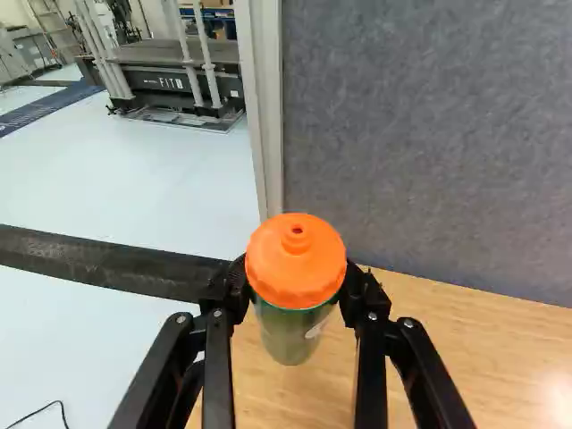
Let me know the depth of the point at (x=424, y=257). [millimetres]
405 millimetres

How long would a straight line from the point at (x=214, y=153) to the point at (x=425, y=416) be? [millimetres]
2241 millimetres

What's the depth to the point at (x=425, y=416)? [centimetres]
8.8 centimetres

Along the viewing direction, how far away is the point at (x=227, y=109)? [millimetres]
2254 millimetres

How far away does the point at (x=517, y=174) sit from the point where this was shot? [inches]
10.3 inches

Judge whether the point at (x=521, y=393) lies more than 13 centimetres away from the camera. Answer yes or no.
yes

